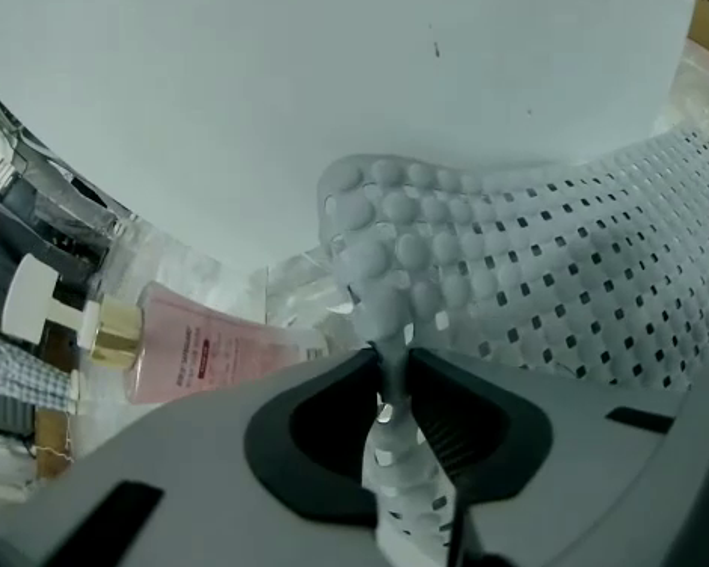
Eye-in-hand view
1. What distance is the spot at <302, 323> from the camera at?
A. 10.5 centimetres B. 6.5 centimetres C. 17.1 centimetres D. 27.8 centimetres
D.
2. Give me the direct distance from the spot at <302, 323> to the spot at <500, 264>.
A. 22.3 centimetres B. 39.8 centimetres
A.
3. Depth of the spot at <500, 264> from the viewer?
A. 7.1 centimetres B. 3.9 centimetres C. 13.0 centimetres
C.
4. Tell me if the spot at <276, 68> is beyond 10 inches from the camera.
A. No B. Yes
A.
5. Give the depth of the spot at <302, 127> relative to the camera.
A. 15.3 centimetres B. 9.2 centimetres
A.
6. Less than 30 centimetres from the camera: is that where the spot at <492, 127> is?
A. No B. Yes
B.
